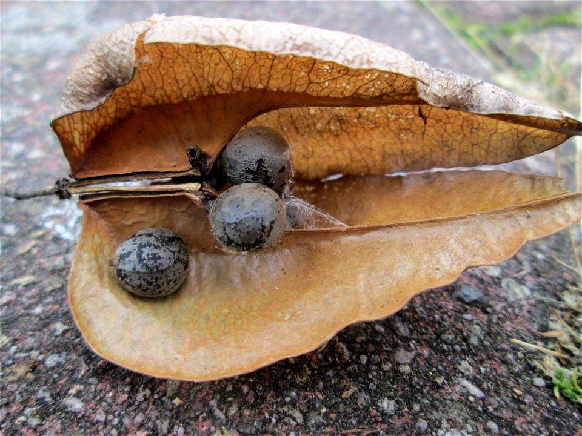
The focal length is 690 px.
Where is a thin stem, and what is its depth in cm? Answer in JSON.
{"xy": [136, 189], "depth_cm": 6.5}
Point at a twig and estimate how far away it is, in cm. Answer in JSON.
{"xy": [538, 348], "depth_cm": 6.4}
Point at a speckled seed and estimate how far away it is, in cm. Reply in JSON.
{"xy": [248, 218], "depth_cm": 5.7}
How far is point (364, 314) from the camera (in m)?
0.06
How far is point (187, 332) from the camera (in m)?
0.06
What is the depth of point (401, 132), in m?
0.06
